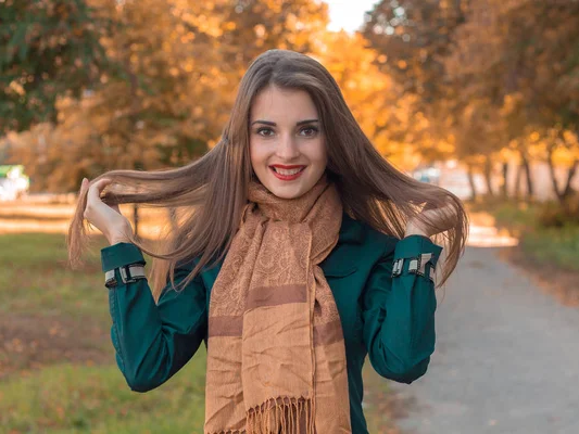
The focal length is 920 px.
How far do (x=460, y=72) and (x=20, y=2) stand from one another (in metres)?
9.77

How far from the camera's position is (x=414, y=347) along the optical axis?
2.24 metres

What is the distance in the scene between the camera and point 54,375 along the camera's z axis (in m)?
7.17

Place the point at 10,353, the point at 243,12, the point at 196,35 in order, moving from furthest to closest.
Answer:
the point at 243,12, the point at 196,35, the point at 10,353

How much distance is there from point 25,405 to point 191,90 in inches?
409

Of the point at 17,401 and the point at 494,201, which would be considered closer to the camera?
the point at 17,401

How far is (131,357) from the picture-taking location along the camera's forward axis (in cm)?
229

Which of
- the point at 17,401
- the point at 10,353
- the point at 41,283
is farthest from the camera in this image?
the point at 41,283

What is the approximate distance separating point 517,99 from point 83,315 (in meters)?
11.4

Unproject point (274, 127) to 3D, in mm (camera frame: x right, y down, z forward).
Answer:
(-41, -243, 2502)

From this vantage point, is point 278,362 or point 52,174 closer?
point 278,362

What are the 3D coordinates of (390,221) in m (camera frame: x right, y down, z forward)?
(0.29, 0.01, 2.66)

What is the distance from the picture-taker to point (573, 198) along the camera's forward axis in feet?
93.0

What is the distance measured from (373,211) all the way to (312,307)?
1.47 feet

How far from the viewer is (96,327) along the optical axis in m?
10.1

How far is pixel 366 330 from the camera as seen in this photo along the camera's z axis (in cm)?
240

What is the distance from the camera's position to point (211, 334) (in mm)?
2392

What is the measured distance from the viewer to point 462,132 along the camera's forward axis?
30.7 meters

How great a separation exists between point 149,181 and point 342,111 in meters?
0.60

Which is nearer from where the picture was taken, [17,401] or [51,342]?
[17,401]

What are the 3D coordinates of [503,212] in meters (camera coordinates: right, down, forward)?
(8.08, -0.18, 34.93)

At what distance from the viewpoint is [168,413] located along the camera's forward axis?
6138 millimetres

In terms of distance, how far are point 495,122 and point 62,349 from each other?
594 inches
